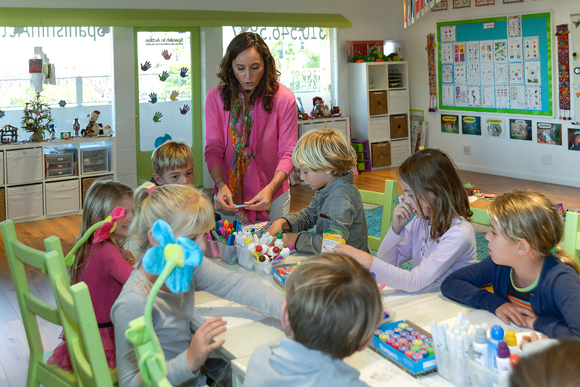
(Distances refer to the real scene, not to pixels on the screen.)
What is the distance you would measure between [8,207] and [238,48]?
142 inches

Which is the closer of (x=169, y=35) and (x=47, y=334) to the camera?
(x=47, y=334)

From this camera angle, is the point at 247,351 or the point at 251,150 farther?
the point at 251,150

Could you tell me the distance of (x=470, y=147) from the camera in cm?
686

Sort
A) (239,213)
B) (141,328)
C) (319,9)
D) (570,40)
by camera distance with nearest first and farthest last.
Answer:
(141,328), (239,213), (570,40), (319,9)

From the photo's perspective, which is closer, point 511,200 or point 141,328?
point 141,328

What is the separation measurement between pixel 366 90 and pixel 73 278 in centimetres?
574

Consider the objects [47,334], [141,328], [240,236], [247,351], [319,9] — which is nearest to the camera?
[141,328]

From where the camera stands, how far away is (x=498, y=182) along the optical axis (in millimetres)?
6141

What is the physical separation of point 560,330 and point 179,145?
1.66m

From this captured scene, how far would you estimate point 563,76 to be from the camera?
564 centimetres

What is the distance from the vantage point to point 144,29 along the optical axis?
5.68 meters

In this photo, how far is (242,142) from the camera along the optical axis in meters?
2.29

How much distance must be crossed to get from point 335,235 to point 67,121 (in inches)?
177

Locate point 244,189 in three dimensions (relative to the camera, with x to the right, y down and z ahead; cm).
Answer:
(-20, -2, 236)

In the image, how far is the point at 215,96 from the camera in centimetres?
231

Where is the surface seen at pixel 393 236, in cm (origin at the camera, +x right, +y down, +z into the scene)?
(38, 16, 197)

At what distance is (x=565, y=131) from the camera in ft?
18.9

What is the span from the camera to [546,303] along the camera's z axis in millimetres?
1351

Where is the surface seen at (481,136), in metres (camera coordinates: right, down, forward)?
(2.38, -0.71, 6.71)

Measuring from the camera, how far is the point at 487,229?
436cm

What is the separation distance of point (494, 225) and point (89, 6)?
4962mm

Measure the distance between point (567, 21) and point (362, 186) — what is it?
8.85 ft
